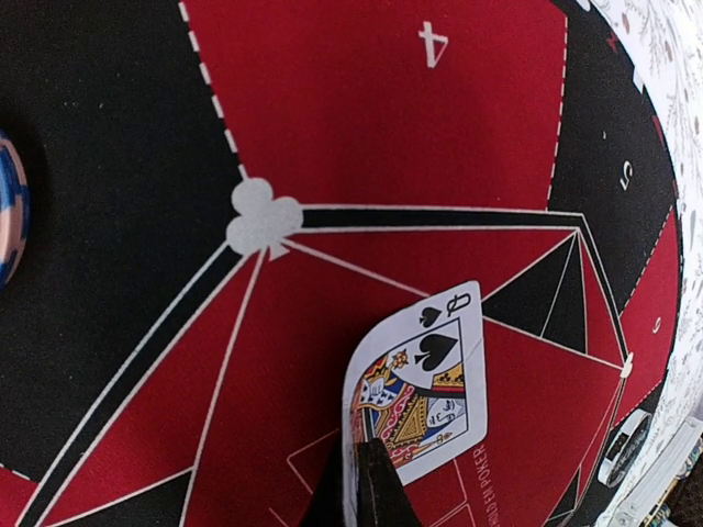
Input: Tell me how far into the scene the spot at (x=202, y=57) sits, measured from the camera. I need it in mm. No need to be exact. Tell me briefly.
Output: It's about 64 mm away.
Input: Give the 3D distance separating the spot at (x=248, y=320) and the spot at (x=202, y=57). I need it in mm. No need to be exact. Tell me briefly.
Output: roughly 56 mm
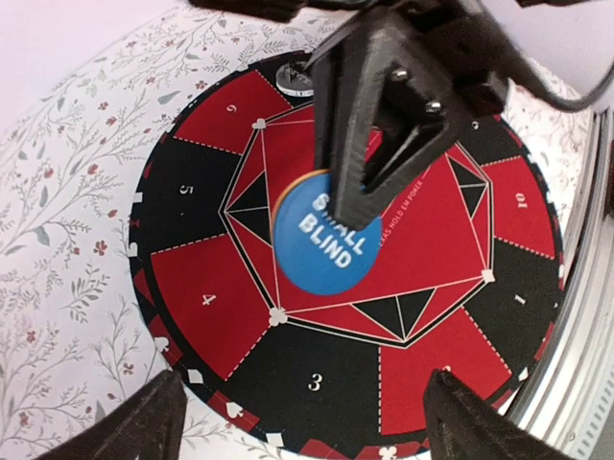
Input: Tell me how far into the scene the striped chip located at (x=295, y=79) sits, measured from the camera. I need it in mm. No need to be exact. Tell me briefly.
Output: It's about 376 mm away.
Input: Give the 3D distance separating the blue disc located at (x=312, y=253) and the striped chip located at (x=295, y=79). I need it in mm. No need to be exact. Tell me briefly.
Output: roughly 318 mm
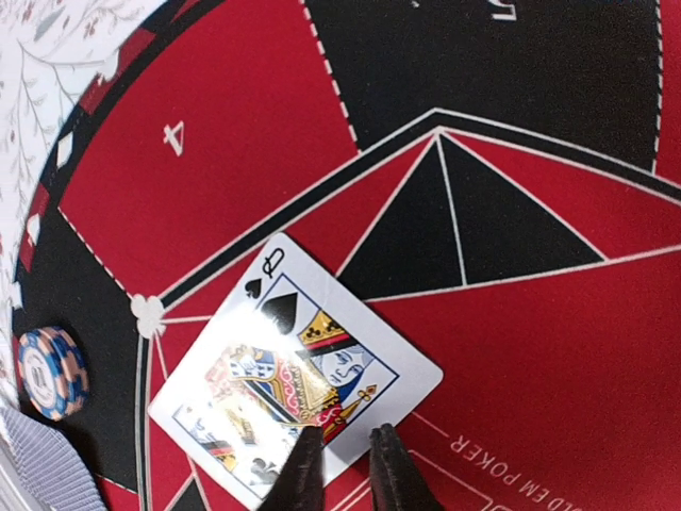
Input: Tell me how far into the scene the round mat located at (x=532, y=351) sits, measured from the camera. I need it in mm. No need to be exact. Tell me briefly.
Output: It's about 87 mm away.
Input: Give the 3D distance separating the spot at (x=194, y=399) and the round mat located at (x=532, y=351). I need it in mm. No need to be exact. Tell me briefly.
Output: roughly 107 mm
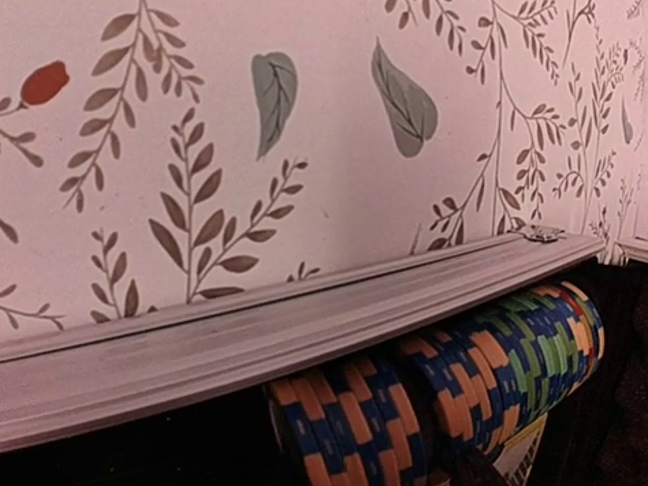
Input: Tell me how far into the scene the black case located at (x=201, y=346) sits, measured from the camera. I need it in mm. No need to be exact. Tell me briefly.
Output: It's about 79 mm away.
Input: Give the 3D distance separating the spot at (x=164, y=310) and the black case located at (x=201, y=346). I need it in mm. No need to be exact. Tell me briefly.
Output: roughly 19 mm
